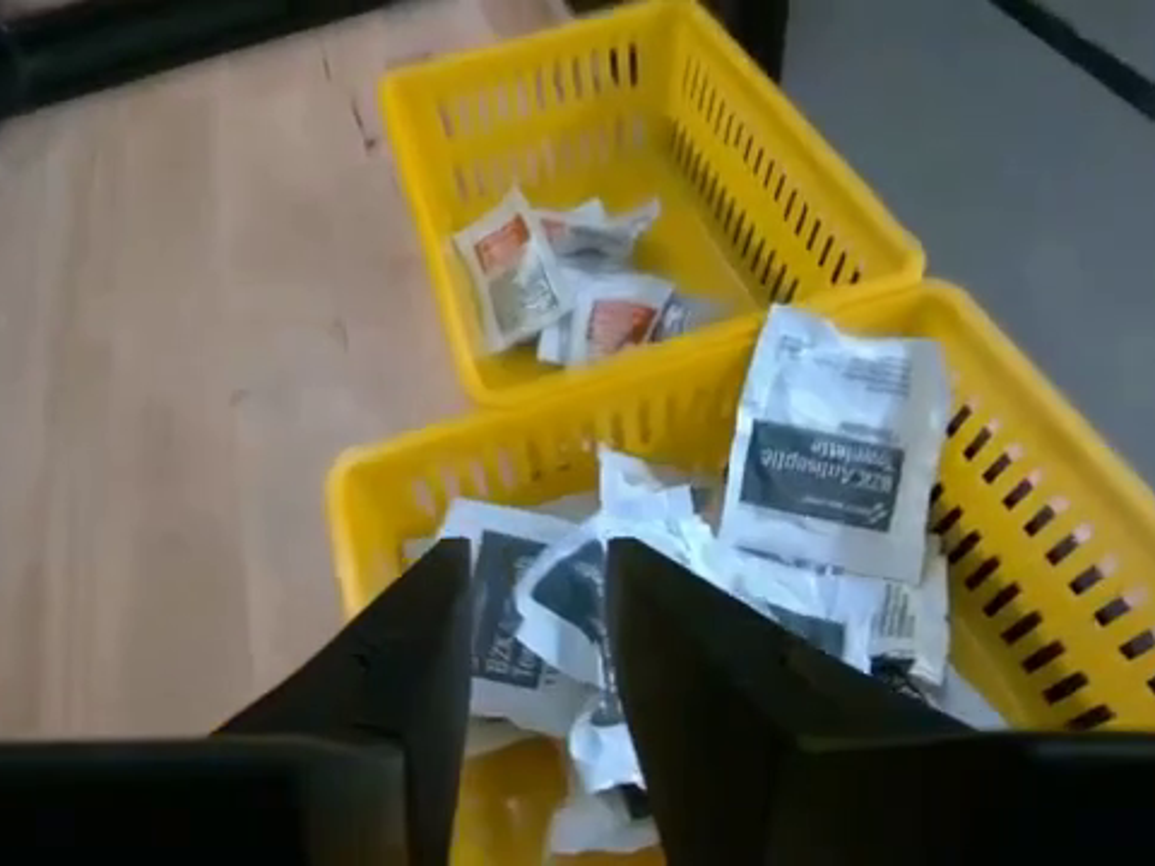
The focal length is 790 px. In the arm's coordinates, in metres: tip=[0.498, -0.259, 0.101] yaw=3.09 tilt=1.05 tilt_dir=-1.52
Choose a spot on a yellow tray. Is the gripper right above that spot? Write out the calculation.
Yellow tray: pixel (1088, 580)
Going straight down, the gripper lands at: (572, 709)
Offset right in the image ~ 0.105 m
Offset up in the image ~ 0.020 m
Image right, in the arm's axes = (cos(yaw), sin(yaw)) = (cos(3.09), sin(3.09)) = (-0.999, 0.052)
Image up, in the arm's axes = (-sin(yaw), cos(yaw)) = (-0.052, -0.999)
Move = offset right * image right + offset up * image up = 0.105 * (-0.999, 0.052) + 0.020 * (-0.052, -0.999) = (-0.106, -0.015) m
Target = tip + move = (0.498, -0.259) + (-0.106, -0.015) = (0.392, -0.274) m
Length of the move = sqrt((-0.106)**2 + (-0.015)**2) = 0.107 m
Lined up (within 0.02 m)? 0.107 >= 0.02, so no
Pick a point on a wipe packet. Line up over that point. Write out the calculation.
Wipe packet: pixel (848, 395)
Going straight down, the gripper lands at: (572, 709)
Offset right in the image ~ 0.069 m
Offset up in the image ~ 0.065 m
Image right, in the arm's axes = (cos(yaw), sin(yaw)) = (cos(3.09), sin(3.09)) = (-0.999, 0.052)
Image up, in the arm's axes = (-sin(yaw), cos(yaw)) = (-0.052, -0.999)
Move = offset right * image right + offset up * image up = 0.069 * (-0.999, 0.052) + 0.065 * (-0.052, -0.999) = (-0.072, -0.061) m
Target = tip + move = (0.498, -0.259) + (-0.072, -0.061) = (0.426, -0.320) m
Length of the move = sqrt((-0.072)**2 + (-0.061)**2) = 0.094 m
Lined up before the move (within 0.02 m)? 0.094 >= 0.02, so no
